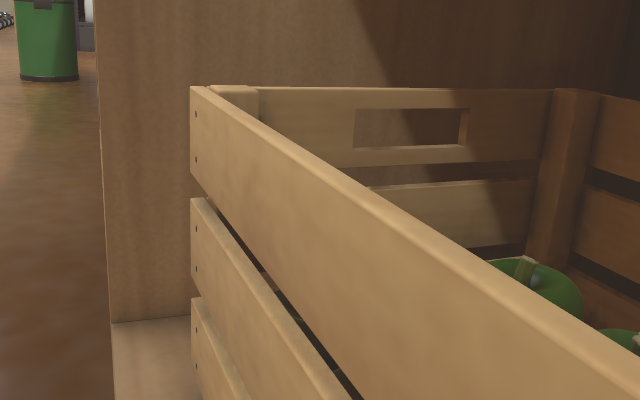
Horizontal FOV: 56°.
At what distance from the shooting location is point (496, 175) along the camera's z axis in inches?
22.71

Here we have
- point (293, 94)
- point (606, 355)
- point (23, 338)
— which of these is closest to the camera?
point (606, 355)

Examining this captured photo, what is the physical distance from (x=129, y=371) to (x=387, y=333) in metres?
0.335

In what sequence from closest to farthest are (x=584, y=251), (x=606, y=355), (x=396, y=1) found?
(x=606, y=355) → (x=584, y=251) → (x=396, y=1)

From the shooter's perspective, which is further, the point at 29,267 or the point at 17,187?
the point at 17,187

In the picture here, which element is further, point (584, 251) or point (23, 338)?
point (23, 338)

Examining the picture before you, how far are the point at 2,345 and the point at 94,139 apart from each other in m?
1.078

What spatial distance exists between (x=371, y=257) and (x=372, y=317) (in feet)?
0.051

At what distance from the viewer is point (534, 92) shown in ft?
1.447

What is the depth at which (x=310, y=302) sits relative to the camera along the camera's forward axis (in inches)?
7.61

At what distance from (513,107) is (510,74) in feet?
0.406

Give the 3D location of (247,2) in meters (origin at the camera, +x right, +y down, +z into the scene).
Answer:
(-0.054, -0.148, 0.450)

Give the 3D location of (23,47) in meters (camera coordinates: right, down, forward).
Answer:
(-1.294, -0.666, 2.624)

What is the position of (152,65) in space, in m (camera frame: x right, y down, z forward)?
(-0.123, -0.099, 0.440)

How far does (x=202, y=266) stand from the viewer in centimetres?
35.0

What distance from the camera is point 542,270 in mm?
403

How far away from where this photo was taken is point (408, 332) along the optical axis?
0.451 ft

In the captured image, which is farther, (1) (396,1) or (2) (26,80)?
(2) (26,80)

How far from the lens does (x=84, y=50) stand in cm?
422.4

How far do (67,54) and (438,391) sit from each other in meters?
2.887

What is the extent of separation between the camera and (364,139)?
1.697 feet

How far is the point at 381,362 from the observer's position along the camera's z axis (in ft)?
0.494

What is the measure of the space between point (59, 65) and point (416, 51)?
2529mm
